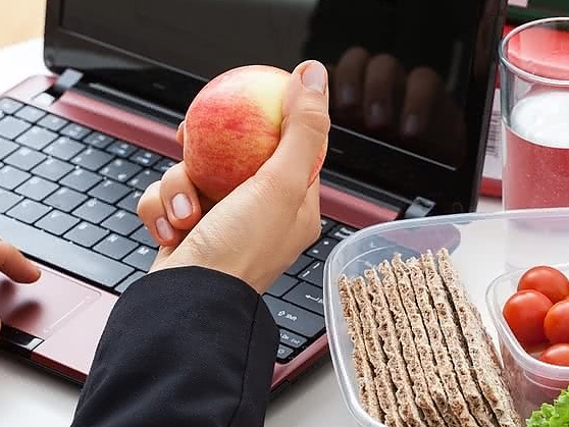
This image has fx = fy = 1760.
### When you look at this photo, can you tell me which of the two, the keyboard key seen at [60, 252] or the crispbread stack, is positioned farther away from the camera that took it? Format: JSON
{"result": "keyboard key"}

### Work out how far the apple is from the camera's viewpoint. (Unit: centimetres) Format: JSON
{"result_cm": 80.3}

### Based on this photo, what's the distance between the crispbread stack seen at [431, 377] and the keyboard key seen at [60, 252] in centimetres? Format: JSON
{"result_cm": 23.8}

